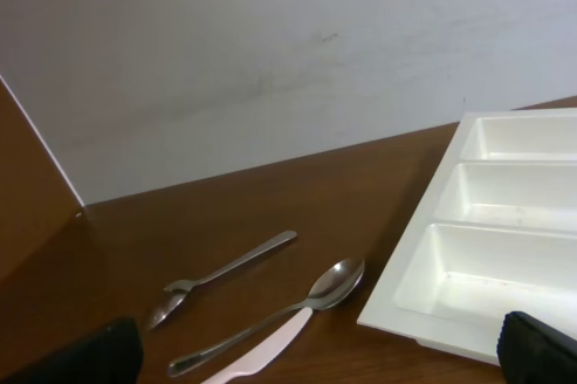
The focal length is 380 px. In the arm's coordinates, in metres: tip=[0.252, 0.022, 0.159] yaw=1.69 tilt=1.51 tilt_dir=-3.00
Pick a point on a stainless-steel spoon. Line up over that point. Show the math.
Stainless-steel spoon: at (338, 280)
Where the gripper would land: below the image
Error right in the image ≈ -0.026 m
Error up in the image ≈ 0.200 m
Image right, in the arm's axes = (cos(yaw), sin(yaw)) = (cos(1.69), sin(1.69)) = (-0.119, 0.993)
Image up, in the arm's axes = (-sin(yaw), cos(yaw)) = (-0.993, -0.119)
Move = error right × image right + error up × image up = -0.026 × (-0.119, 0.993) + 0.200 × (-0.993, -0.119) = (-0.196, -0.050) m
Goal = tip + move = (0.252, 0.022) + (-0.196, -0.050) = (0.056, -0.028) m
Length of the move = √((-0.196)² + (-0.050)²) = 0.202 m
Lined up to begin with (within 0.02 m)? 0.202 ≥ 0.02, so no
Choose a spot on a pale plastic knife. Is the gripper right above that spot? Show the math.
Pale plastic knife: at (253, 362)
Where the gripper would land: below the image
Error right in the image ≈ -0.100 m
Error up in the image ≈ 0.132 m
Image right, in the arm's axes = (cos(yaw), sin(yaw)) = (cos(1.69), sin(1.69)) = (-0.119, 0.993)
Image up, in the arm's axes = (-sin(yaw), cos(yaw)) = (-0.993, -0.119)
Move = error right × image right + error up × image up = -0.100 × (-0.119, 0.993) + 0.132 × (-0.993, -0.119) = (-0.119, -0.115) m
Goal = tip + move = (0.252, 0.022) + (-0.119, -0.115) = (0.133, -0.093) m
Length of the move = √((-0.119)² + (-0.115)²) = 0.165 m
Lined up (within 0.02 m)? 0.165 ≥ 0.02, so no
